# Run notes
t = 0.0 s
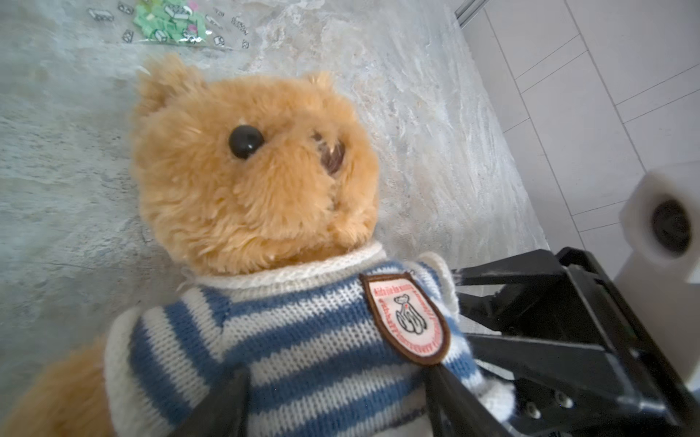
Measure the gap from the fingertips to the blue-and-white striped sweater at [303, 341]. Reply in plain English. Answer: Distance is 0.9 inches.
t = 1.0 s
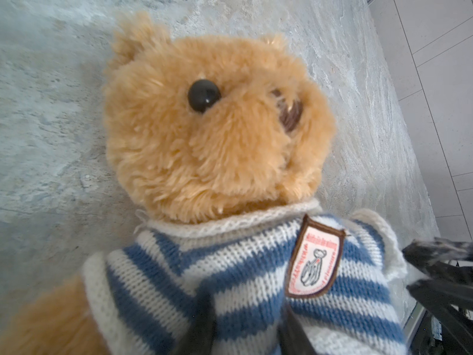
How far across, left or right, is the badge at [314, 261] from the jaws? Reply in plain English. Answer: 1.2 inches to the right, roughly.
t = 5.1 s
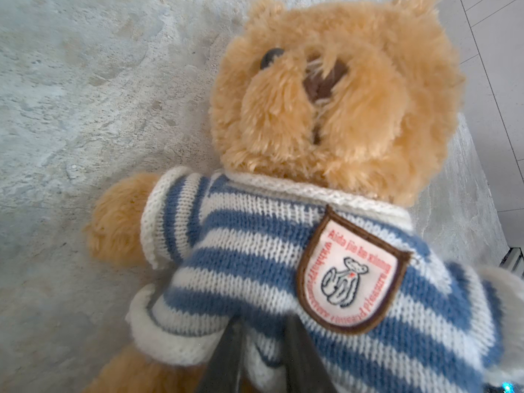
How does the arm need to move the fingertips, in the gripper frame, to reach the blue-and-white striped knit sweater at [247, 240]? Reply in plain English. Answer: It's 0.2 inches to the left, 1.2 inches up and 0.4 inches forward.
